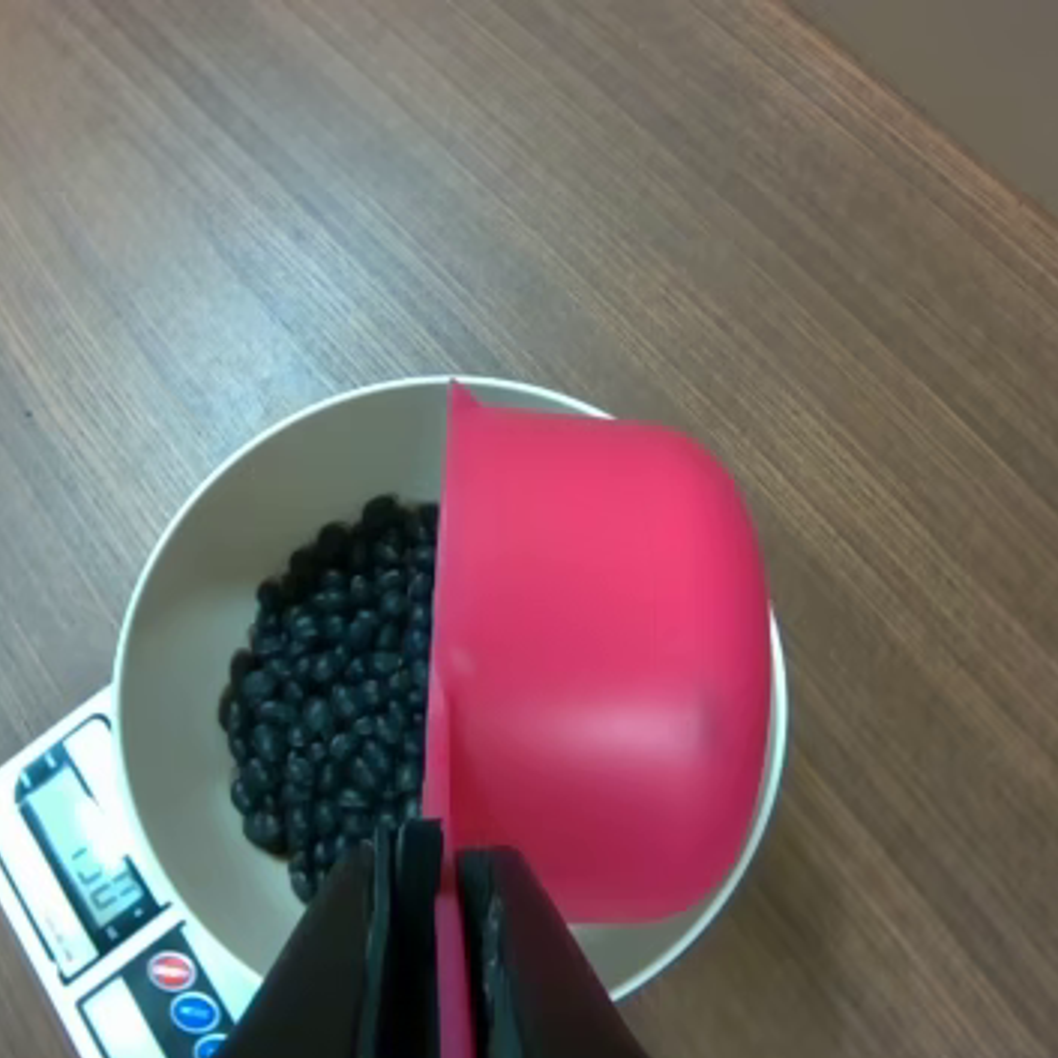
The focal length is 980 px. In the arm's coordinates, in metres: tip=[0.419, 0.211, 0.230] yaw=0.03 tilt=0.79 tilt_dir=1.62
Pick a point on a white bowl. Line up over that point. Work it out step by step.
White bowl: at (349, 451)
Going straight down, the gripper lands at: (434, 894)
Error right in the picture ≈ -0.030 m
Error up in the picture ≈ 0.124 m
Picture right, in the arm's axes = (cos(yaw), sin(yaw)) = (cos(0.03), sin(0.03)) = (1.000, 0.030)
Picture up, in the arm's axes = (-sin(yaw), cos(yaw)) = (-0.030, 1.000)
Move = error right × picture right + error up × picture up = -0.030 × (1.000, 0.030) + 0.124 × (-0.030, 1.000) = (-0.034, 0.123) m
Target = tip + move = (0.419, 0.211) + (-0.034, 0.123) = (0.385, 0.334) m
Length of the move = √((-0.034)² + 0.123²) = 0.128 m
Already lined up (within 0.02 m)? 0.128 ≥ 0.02, so no
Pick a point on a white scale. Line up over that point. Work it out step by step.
White scale: at (151, 990)
Going straight down, the gripper lands at: (434, 894)
Error right in the picture ≈ -0.095 m
Error up in the picture ≈ -0.026 m
Picture right, in the arm's axes = (cos(yaw), sin(yaw)) = (cos(0.03), sin(0.03)) = (1.000, 0.030)
Picture up, in the arm's axes = (-sin(yaw), cos(yaw)) = (-0.030, 1.000)
Move = error right × picture right + error up × picture up = -0.095 × (1.000, 0.030) + (-0.026) × (-0.030, 1.000) = (-0.094, -0.029) m
Target = tip + move = (0.419, 0.211) + (-0.094, -0.029) = (0.325, 0.182) m
Length of the move = √((-0.094)² + (-0.029)²) = 0.098 m
Already lined up (within 0.02 m)? 0.098 ≥ 0.02, so no
